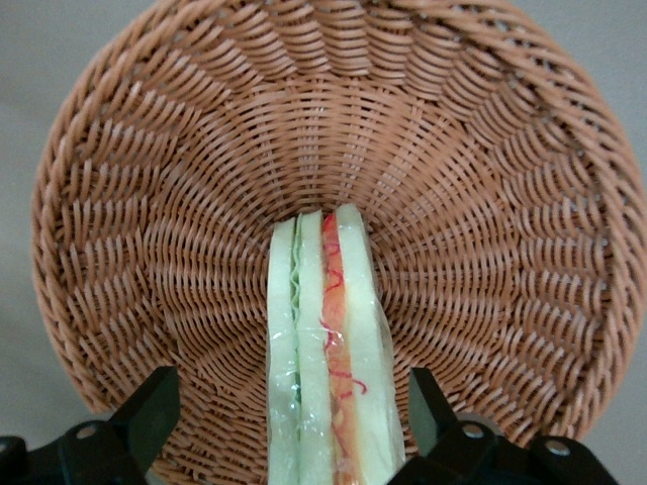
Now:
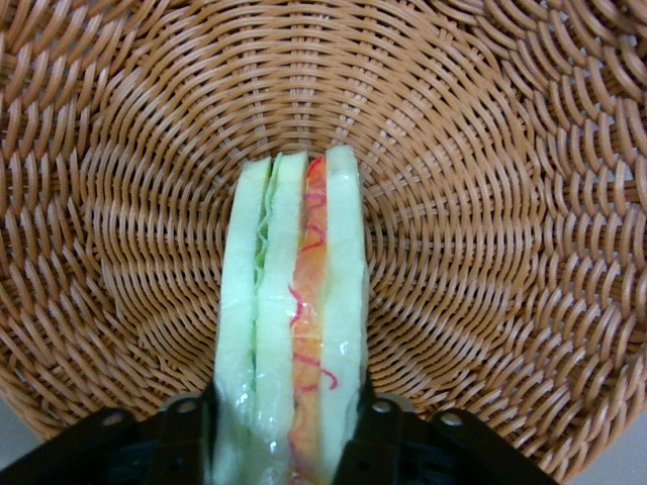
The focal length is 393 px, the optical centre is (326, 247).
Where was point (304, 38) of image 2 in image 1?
[306, 127]
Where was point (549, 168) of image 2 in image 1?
[516, 202]
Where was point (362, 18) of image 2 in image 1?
[349, 106]
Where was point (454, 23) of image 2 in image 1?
[422, 101]
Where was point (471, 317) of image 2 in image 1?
[469, 329]
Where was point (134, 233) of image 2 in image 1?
[189, 287]
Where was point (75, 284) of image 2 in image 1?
[146, 332]
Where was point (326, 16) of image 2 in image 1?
[321, 108]
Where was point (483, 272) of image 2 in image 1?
[473, 291]
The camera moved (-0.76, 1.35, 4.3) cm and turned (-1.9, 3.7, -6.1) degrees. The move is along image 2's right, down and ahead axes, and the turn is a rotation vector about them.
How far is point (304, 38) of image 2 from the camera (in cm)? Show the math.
Match in image 1: (306, 127)
Lens distortion: small
With the camera's turn undone = (306, 127) rotated by (1.9, -3.7, 6.1) degrees = (294, 109)
Shift in y = 109 - 38 = 71 px
Pixels from centre = 109 - 247 = -138 px
Depth = (focal length · move down - pixels from centre · move ahead) / shift = (393 · 1.35 - (-138) · 4.3) / 71 = (530.55 - (-593.4)) / 71 = 1123.95 / 71 = 15.8 cm
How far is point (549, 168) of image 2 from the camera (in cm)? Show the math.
Match in image 1: (516, 202)
Lens distortion: small
With the camera's turn undone = (516, 202) rotated by (1.9, -3.7, 6.1) degrees = (490, 209)
Shift in x = 490 - 549 = -59 px
Pixels from centre = 490 - 326 = 164 px
Depth = (focal length · move right - pixels from centre · move ahead) / shift = (393 · (-0.76) - 164 · 4.3) / (-59) = (-298.68 - 705.2) / (-59) = -1003.88 / (-59) = 17.0 cm
